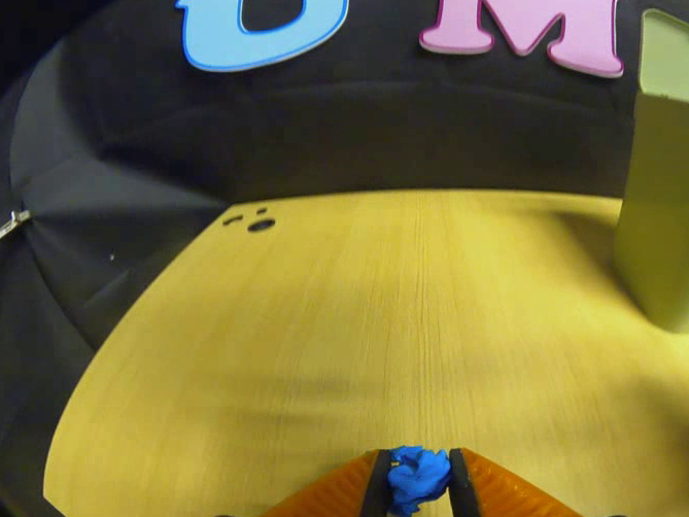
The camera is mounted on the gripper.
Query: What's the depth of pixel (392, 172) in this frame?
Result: I'd estimate 569 millimeters.
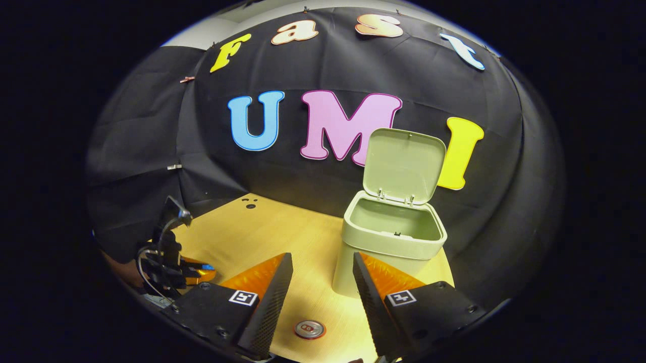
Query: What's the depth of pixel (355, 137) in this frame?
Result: I'd estimate 522 millimeters.
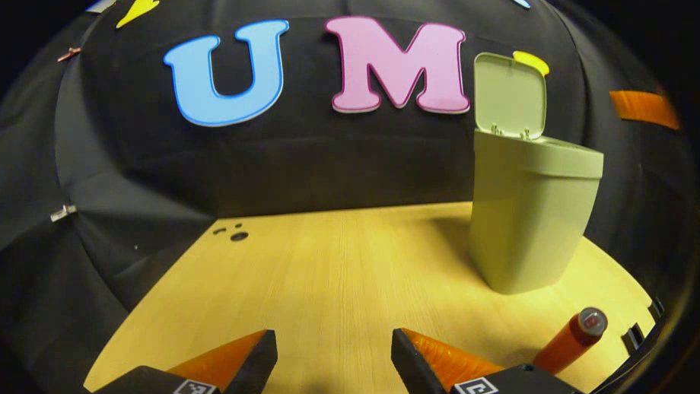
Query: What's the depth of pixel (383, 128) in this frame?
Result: I'd estimate 582 millimeters.
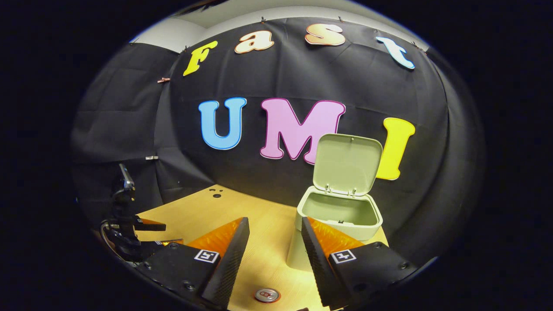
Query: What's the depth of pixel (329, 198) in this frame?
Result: I'd estimate 397 millimeters.
